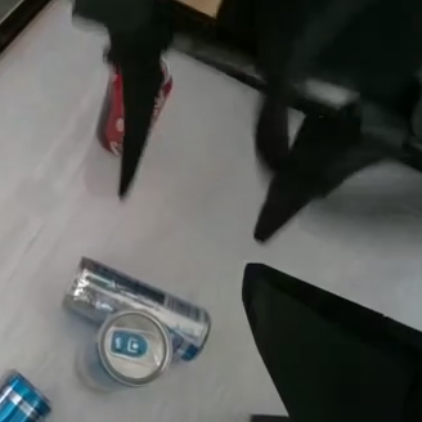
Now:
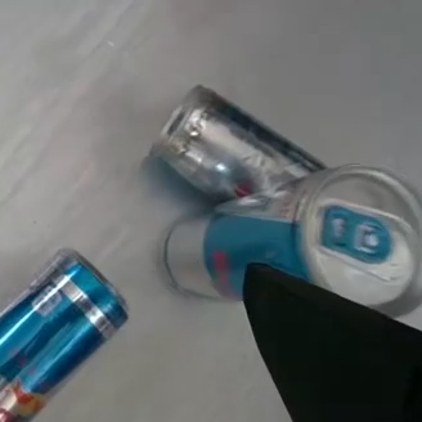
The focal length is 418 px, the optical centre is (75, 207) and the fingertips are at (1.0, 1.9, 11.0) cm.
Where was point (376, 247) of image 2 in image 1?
[137, 349]
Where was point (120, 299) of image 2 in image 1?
[43, 398]
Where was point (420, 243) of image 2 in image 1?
[164, 343]
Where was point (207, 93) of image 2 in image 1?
[89, 261]
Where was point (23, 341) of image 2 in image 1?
out of view
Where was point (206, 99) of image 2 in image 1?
[87, 267]
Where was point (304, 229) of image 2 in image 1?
[104, 345]
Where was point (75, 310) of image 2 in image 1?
[16, 408]
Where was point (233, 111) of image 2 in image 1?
[103, 270]
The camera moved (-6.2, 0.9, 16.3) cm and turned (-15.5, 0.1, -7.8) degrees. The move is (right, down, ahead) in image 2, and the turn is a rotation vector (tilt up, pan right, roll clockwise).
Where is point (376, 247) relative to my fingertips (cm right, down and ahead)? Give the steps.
Same point in image 1: (137, 349)
Lens distortion: small
Corrected for the turn = (137, 349) rotated by (15.5, -0.1, 7.8) degrees = (122, 238)
Shift in x = 122 - 376 = -254 px
Pixels from centre = 122 - 75 = 47 px
Depth = (focal length * move right - pixels from centre * move ahead) / shift = (418 * (-6.2) - 47 * 16.3) / (-254) = (-2591.6 - 766.1) / (-254) = -3357.7 / (-254) = 13.2 cm
Right of the camera = (x - centre x) * depth / focal length = (376 - 75) * 13.2 / 418 = 9.5 cm
Down from the camera = (y - centre y) * depth / focal length = (247 - 207) * 13.2 / 418 = 1.3 cm
Offset = (right, down, depth) - fingertips = (9.5, 1.3, 13.2) - (1.0, 1.9, 11.0) = (8.5, -0.6, 2.2) cm
If I closed now, would that point be between the fingertips? no
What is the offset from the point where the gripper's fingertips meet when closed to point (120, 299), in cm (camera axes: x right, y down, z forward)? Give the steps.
Same point in image 1: (43, 398)
Lens distortion: small
Corrected for the turn = (43, 398) rotated by (15.5, -0.1, 7.8) degrees = (28, 268)
Shift in x = 28 - 120 = -92 px
Pixels from centre = 28 - 75 = -47 px
Depth = (focal length * move right - pixels from centre * move ahead) / shift = (418 * (-6.2) - (-47) * 16.3) / (-92) = (-2591.6 - (-766.1)) / (-92) = -1825.5 / (-92) = 19.8 cm
Right of the camera = (x - centre x) * depth / focal length = (120 - 75) * 19.8 / 418 = 2.1 cm
Down from the camera = (y - centre y) * depth / focal length = (299 - 207) * 19.8 / 418 = 4.4 cm
Offset = (right, down, depth) - fingertips = (2.1, 4.4, 19.8) - (1.0, 1.9, 11.0) = (1.1, 2.5, 8.8) cm
If I closed now, would that point be between the fingertips? no
